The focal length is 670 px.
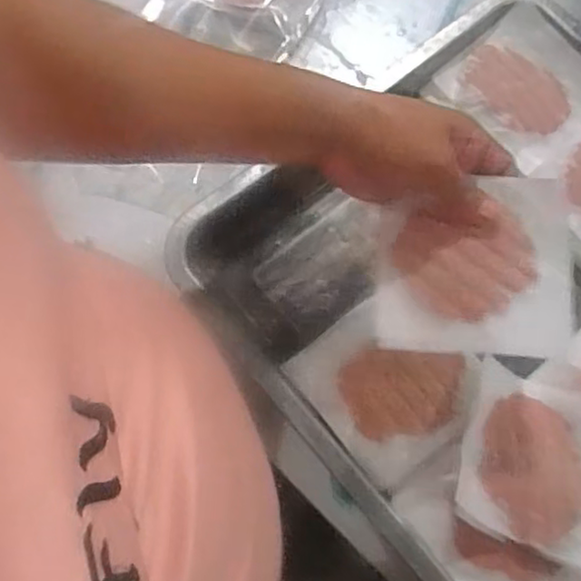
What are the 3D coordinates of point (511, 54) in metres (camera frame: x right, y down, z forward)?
(0.186, -0.199, 0.567)

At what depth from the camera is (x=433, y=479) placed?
43.8 cm

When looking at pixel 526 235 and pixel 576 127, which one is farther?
pixel 576 127

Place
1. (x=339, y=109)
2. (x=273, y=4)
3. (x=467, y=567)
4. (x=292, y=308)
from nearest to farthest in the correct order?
(x=339, y=109)
(x=467, y=567)
(x=292, y=308)
(x=273, y=4)

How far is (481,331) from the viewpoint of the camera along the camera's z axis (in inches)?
15.54

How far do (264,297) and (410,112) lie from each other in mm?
188

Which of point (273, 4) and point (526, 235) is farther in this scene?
point (273, 4)

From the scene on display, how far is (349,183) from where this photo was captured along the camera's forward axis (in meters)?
0.419

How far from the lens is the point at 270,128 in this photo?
0.384 meters

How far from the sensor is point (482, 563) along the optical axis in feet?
1.395

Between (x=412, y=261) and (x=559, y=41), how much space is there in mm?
286

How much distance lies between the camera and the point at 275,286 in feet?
1.681

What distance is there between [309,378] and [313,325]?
0.145 ft

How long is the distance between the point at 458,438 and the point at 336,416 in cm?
8.4

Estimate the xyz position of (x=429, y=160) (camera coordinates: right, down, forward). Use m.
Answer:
(0.079, -0.074, 0.384)

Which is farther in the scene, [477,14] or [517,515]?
[477,14]

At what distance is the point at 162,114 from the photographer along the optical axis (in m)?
0.368

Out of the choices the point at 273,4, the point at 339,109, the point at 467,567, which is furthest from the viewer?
the point at 273,4

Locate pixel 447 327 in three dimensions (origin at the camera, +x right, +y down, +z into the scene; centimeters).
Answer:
(9.3, 2.2, 39.8)

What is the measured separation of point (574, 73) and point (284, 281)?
0.300 meters

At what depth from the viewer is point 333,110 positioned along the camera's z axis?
0.378 meters

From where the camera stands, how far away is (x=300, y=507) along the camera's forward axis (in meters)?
0.516

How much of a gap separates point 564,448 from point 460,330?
131mm
